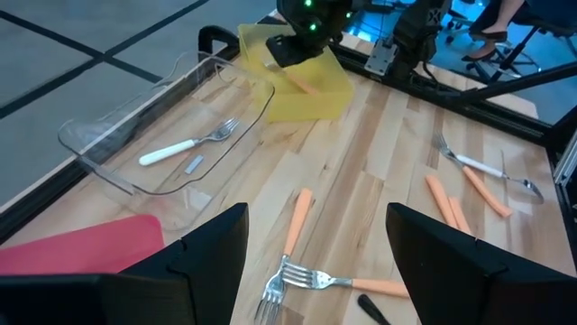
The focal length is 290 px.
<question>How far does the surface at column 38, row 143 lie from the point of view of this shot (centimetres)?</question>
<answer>About 139.9 cm.</answer>
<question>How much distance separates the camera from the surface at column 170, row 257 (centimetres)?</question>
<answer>About 6.5 cm.</answer>
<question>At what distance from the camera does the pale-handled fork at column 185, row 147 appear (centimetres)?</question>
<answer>About 46.8 cm.</answer>
